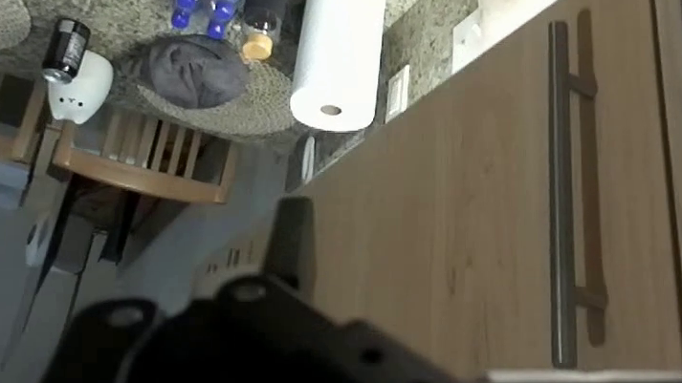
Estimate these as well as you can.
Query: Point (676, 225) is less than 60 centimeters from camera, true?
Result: yes
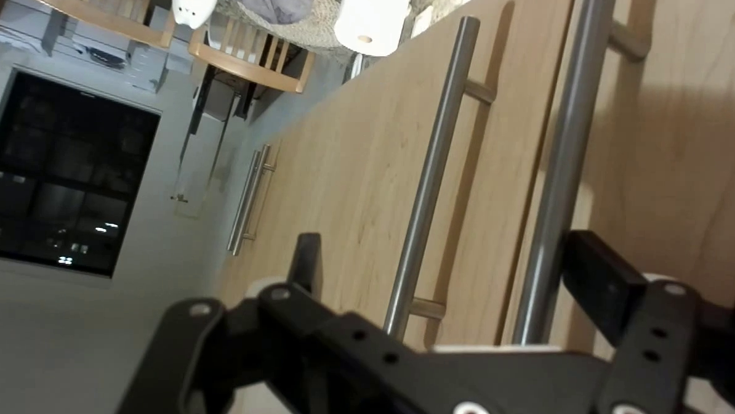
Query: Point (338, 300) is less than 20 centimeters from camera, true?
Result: no
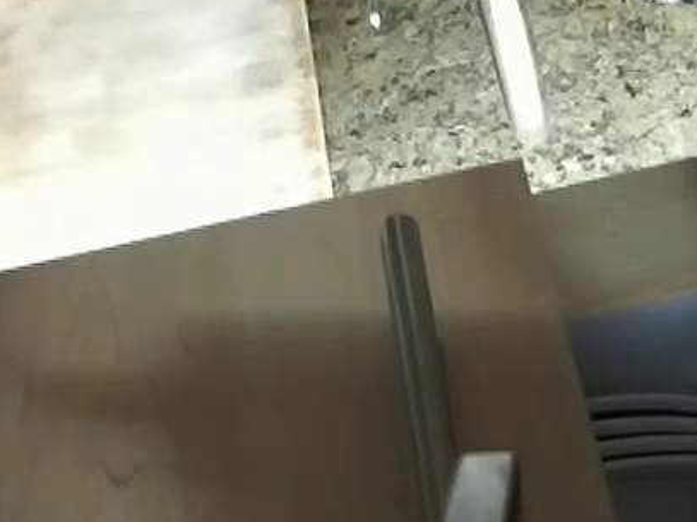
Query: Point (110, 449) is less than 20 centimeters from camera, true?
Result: no
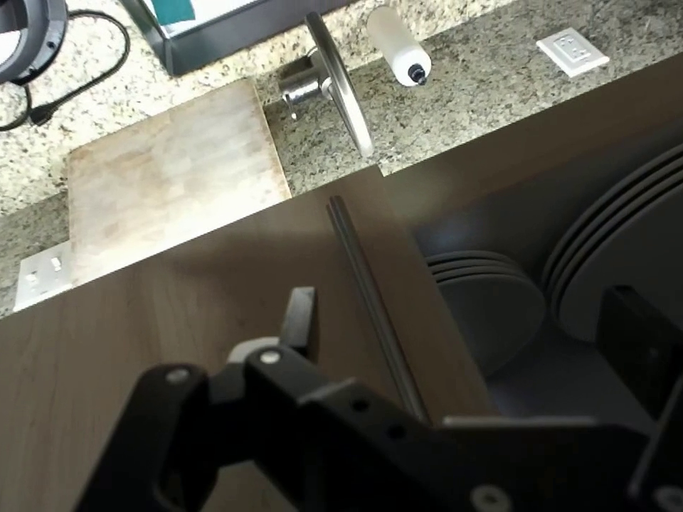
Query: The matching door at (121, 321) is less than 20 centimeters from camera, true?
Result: no
